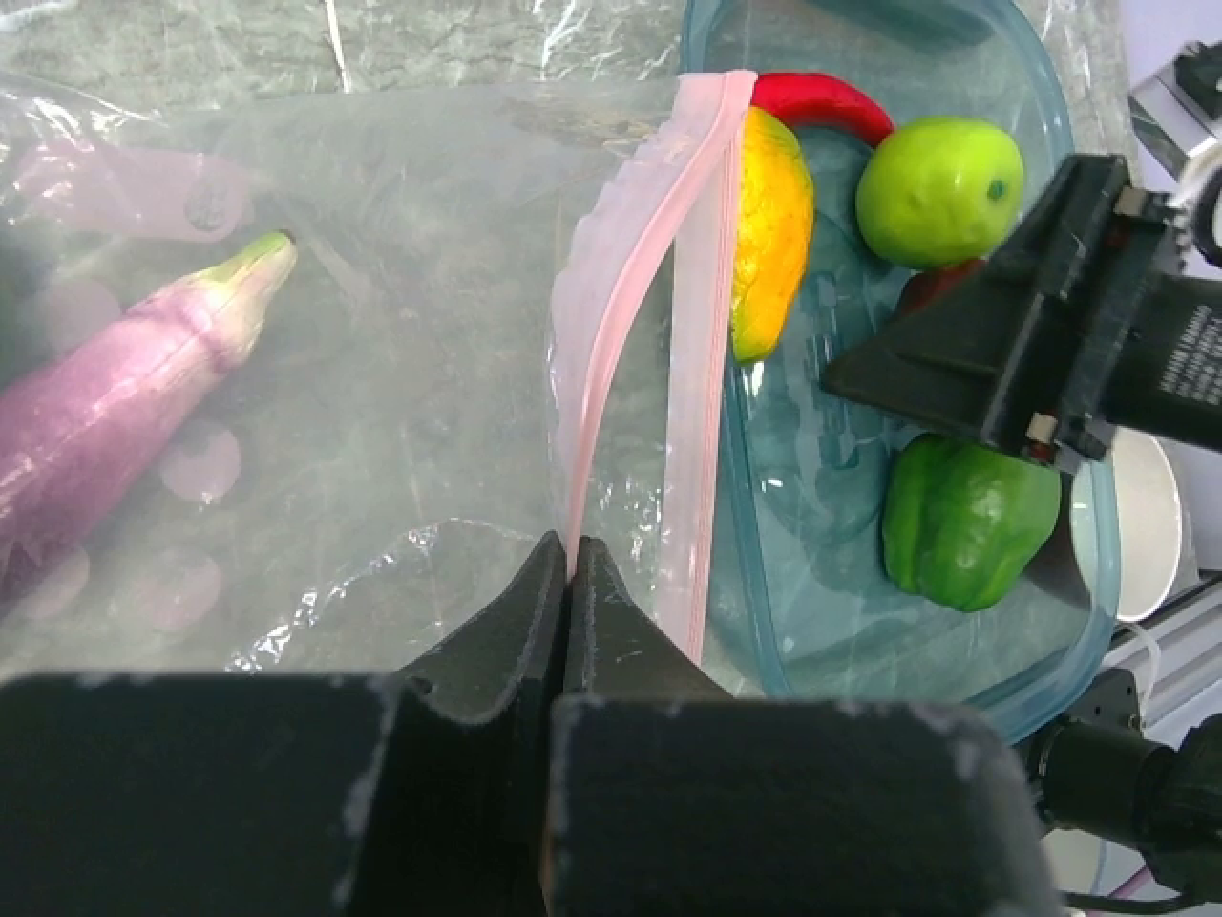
The green round fruit seen at (940, 191) — how wide is it in reality (cm)? -> Around 8.0 centimetres, I'd say.
